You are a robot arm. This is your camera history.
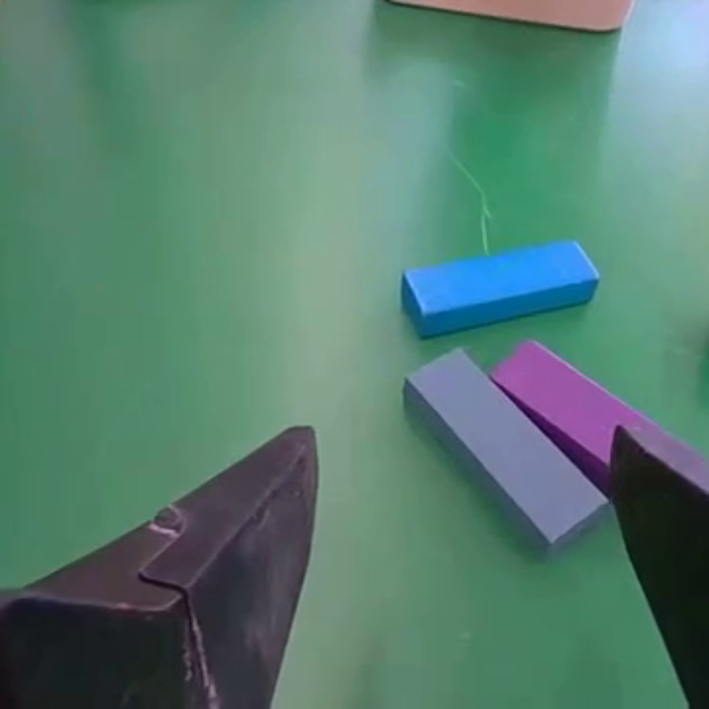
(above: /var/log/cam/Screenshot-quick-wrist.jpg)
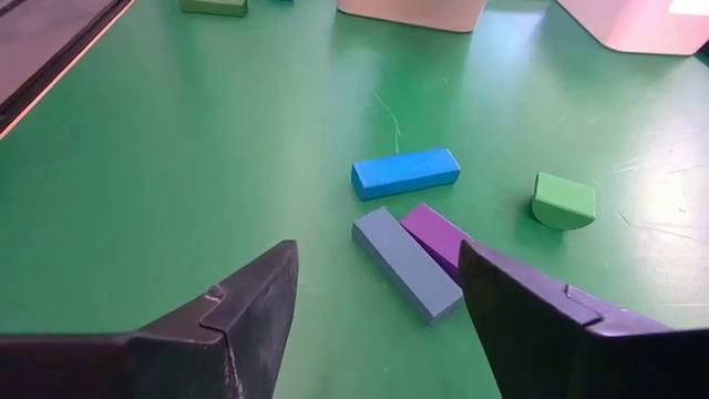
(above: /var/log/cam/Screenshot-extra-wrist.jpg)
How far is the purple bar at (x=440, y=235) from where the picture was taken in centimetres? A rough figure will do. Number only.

22

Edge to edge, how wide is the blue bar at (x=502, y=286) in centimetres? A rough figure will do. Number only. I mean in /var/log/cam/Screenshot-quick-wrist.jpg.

3

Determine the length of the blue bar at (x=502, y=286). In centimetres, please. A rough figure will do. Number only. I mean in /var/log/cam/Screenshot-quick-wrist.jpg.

8

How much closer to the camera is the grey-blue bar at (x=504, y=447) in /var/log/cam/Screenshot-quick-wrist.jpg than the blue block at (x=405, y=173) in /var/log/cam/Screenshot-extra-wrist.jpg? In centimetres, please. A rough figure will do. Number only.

5

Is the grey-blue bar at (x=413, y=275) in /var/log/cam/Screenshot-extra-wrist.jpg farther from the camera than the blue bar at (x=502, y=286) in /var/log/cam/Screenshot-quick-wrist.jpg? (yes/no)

No

